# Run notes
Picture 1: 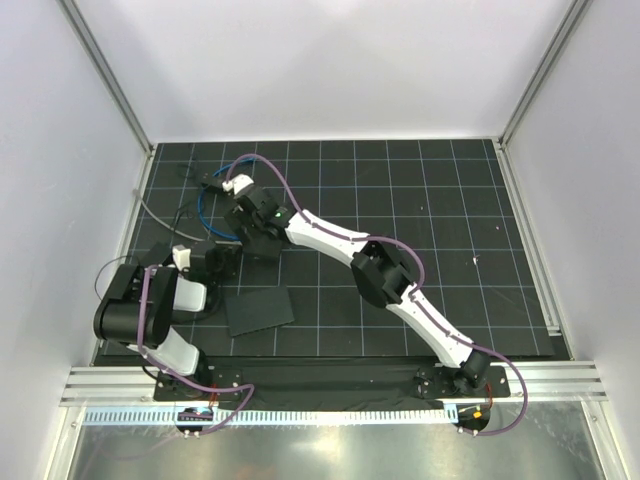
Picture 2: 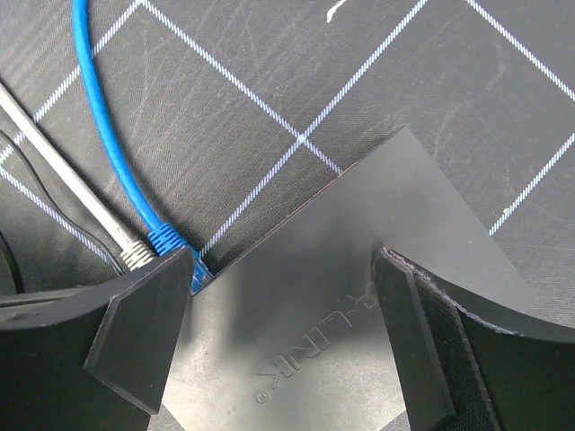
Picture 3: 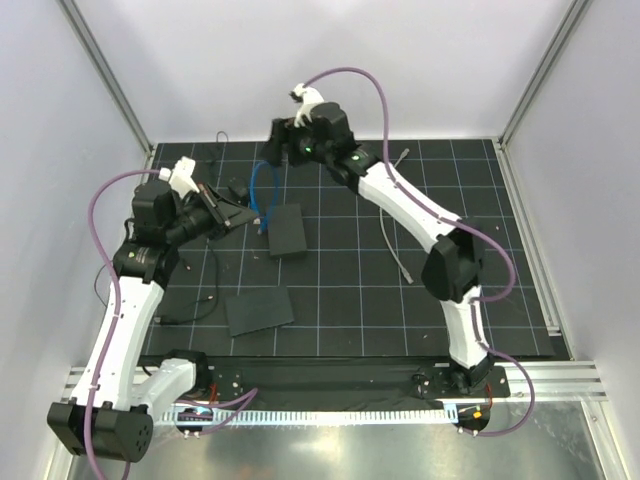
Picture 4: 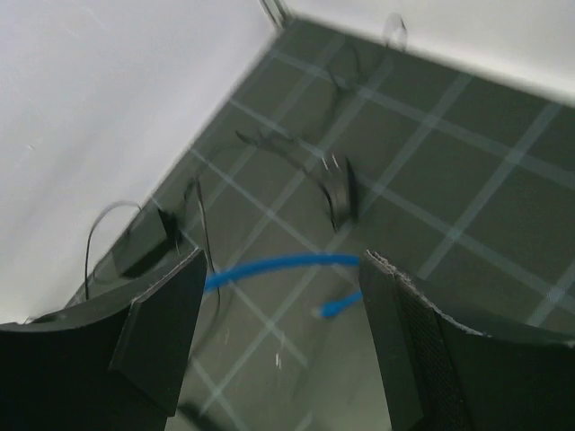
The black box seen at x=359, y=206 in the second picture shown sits 145 millimetres from the camera.
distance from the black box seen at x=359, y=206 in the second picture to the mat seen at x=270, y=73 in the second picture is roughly 80 millimetres
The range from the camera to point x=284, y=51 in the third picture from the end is 171 millimetres.
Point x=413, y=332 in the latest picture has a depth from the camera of 92 millimetres.
